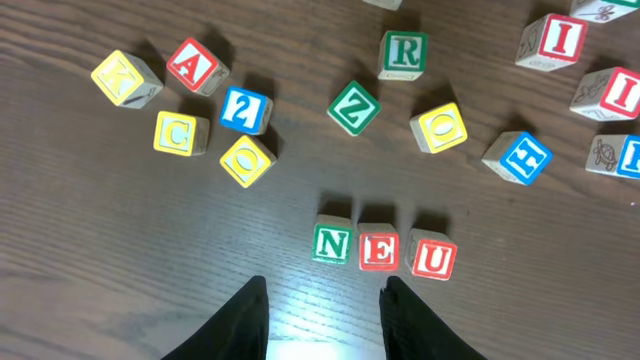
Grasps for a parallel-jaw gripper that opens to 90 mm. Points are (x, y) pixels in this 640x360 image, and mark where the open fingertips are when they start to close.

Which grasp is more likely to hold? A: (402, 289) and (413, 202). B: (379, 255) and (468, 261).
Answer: A

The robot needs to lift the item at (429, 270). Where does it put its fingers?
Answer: [[414, 281], [436, 216]]

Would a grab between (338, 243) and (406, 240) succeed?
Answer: No

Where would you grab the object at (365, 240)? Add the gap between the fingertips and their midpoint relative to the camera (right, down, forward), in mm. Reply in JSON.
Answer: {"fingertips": [[370, 274], [375, 210]], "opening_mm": 56, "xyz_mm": [43, 53, 276]}

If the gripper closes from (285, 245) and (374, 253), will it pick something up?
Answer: No

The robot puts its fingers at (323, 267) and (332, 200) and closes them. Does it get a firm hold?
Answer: Yes

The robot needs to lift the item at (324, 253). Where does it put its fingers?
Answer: [[328, 272], [335, 195]]

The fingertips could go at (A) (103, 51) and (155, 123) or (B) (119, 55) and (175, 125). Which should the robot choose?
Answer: A

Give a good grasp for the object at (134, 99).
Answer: [[105, 100], [160, 55]]

